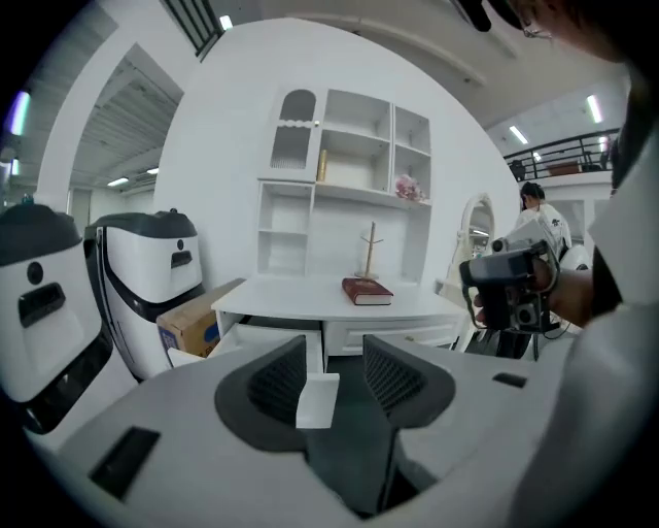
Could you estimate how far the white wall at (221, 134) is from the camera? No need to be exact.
81 cm
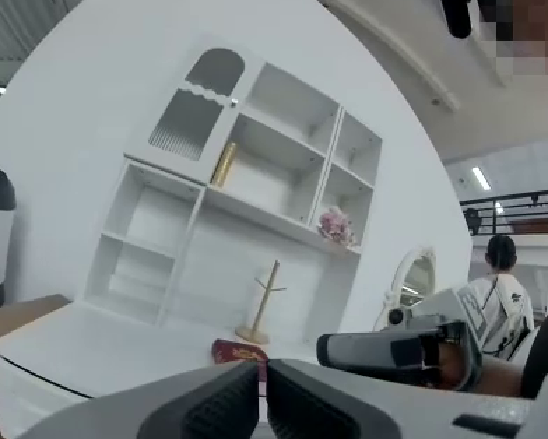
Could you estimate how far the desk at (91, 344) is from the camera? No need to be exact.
32 cm
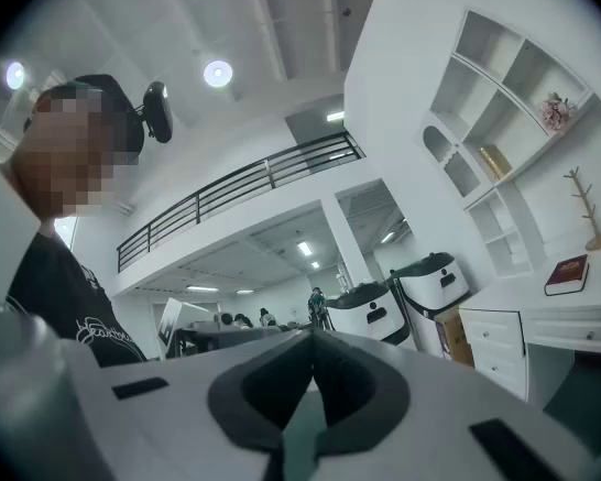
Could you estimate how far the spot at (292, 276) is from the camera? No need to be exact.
594 cm
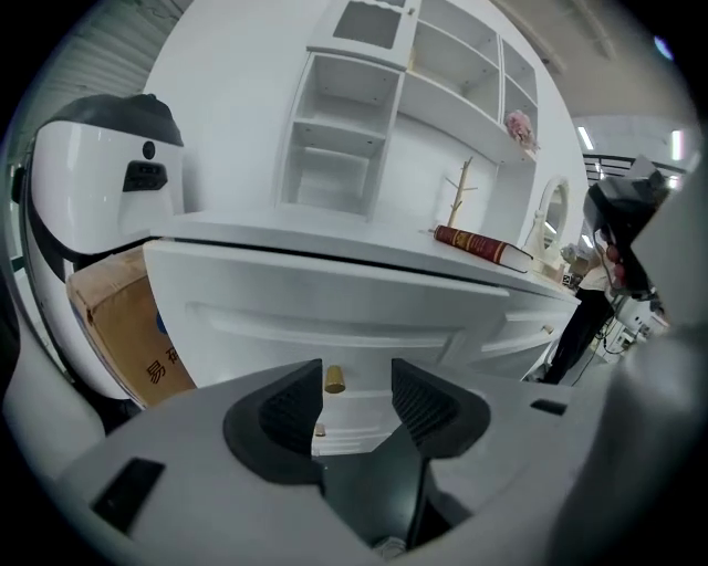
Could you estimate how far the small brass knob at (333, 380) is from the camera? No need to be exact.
14 cm
